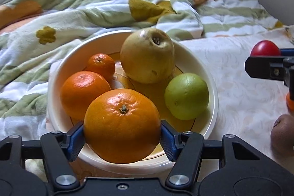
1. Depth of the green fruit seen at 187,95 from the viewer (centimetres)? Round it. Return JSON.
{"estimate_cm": 19}
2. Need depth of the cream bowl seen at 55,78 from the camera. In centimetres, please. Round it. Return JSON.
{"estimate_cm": 22}
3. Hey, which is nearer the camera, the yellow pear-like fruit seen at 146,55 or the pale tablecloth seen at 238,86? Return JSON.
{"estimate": "yellow pear-like fruit"}
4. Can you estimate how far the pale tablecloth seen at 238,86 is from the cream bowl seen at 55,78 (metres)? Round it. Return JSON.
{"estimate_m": 0.26}
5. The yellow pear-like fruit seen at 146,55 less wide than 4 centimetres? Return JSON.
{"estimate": false}
